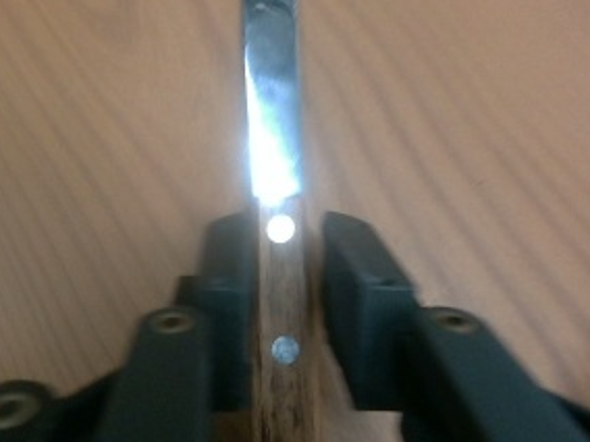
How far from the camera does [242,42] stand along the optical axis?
122 millimetres

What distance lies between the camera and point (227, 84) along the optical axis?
124 millimetres

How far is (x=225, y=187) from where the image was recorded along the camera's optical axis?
0.382ft

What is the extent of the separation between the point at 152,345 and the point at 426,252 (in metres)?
0.081

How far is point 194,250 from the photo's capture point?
0.377 ft

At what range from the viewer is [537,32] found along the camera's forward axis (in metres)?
0.138

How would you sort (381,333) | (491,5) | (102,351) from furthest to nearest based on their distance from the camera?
1. (491,5)
2. (102,351)
3. (381,333)

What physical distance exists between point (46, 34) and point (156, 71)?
0.115 ft

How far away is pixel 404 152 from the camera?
126 mm

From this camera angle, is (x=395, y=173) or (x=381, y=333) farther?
(x=395, y=173)

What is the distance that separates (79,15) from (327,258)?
0.103 metres

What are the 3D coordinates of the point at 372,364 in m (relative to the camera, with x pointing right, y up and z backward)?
(0.013, -0.024, -0.076)

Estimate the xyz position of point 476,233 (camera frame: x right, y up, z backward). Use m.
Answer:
(0.047, -0.003, -0.124)

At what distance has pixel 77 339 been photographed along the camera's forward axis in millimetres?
107

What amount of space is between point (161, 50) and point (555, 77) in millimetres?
112

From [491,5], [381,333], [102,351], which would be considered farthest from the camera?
[491,5]

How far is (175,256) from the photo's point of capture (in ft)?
0.375

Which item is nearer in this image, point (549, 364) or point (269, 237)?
point (269, 237)

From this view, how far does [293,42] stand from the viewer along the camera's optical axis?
117 mm

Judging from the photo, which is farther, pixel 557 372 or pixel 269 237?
pixel 557 372

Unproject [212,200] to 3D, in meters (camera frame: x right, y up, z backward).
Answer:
(-0.022, 0.005, -0.118)

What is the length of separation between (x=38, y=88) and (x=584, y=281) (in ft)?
0.510

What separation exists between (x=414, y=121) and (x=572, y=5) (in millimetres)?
60
